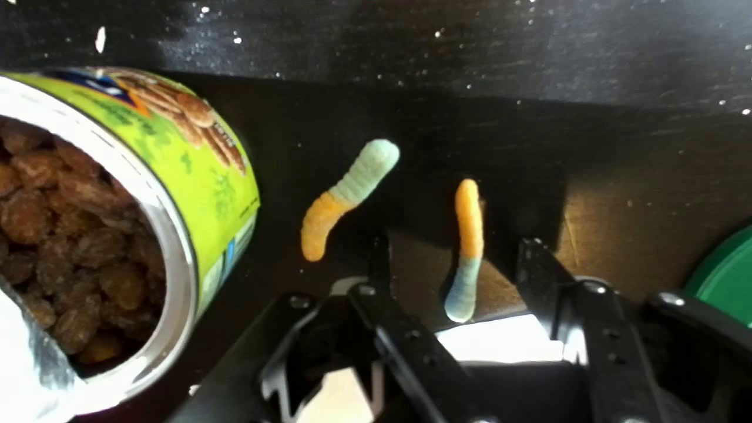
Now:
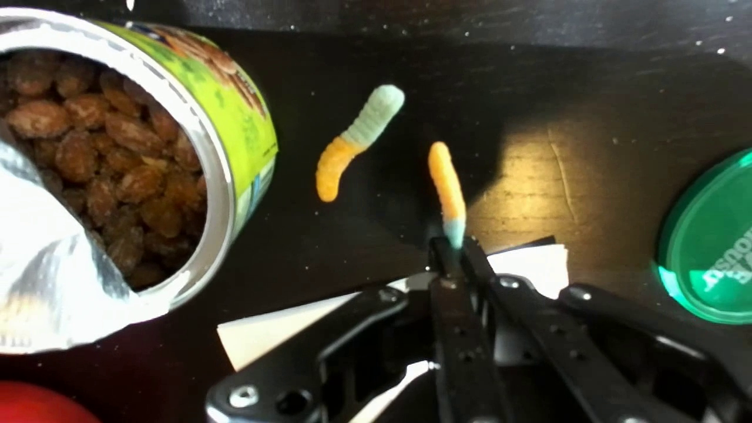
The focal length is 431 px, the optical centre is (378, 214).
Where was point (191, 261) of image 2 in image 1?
[148, 346]
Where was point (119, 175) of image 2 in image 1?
[77, 235]
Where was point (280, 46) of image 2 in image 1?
[265, 94]
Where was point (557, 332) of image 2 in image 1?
on the gripper
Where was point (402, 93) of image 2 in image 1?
[397, 148]
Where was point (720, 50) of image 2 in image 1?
[745, 111]
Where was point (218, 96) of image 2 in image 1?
[185, 159]
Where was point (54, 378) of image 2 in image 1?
out of view
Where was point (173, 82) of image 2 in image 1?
[124, 153]
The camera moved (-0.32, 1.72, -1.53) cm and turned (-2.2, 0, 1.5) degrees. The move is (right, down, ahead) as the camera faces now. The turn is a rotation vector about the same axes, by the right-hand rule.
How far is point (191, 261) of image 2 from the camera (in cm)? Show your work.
Same point in image 1: (148, 346)
Lens distortion: small
Without the rotation = (148, 346) rotated by (2.2, 0, -1.5) degrees = (154, 334)
Shift in y = 334 - 261 = 73 px
Pixels from centre = 334 - 214 = 120 px
Depth = (focal length × move down - pixels from centre × move ahead) / shift = (431 × 1.72 - 120 × (-1.53)) / 73 = (741.32 - (-183.6)) / 73 = 924.92 / 73 = 12.7 cm
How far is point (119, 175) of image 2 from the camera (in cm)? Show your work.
Same point in image 1: (77, 235)
Lens distortion: small
Without the rotation = (77, 235) rotated by (2.2, 0, -1.5) degrees = (78, 226)
Shift in y = 226 - 175 = 51 px
Pixels from centre = 226 - 214 = 12 px
Depth = (focal length × move down - pixels from centre × move ahead) / shift = (431 × 1.72 - 12 × (-1.53)) / 51 = (741.32 - (-18.36)) / 51 = 759.68 / 51 = 14.9 cm
